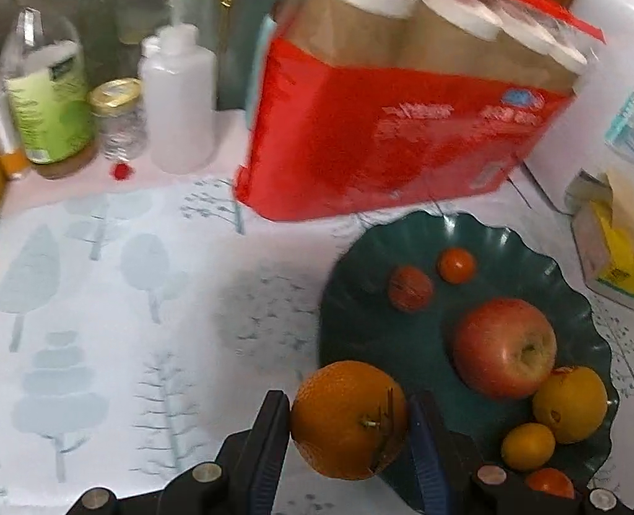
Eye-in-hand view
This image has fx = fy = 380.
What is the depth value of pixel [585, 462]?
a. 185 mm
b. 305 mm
a.
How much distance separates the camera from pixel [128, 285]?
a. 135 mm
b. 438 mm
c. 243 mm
c.
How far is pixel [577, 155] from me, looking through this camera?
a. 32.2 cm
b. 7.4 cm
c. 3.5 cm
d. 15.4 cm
a.
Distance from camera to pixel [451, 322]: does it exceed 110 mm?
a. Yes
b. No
a.
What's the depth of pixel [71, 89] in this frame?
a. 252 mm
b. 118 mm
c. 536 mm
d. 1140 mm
a.
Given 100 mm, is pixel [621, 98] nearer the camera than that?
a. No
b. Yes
a.
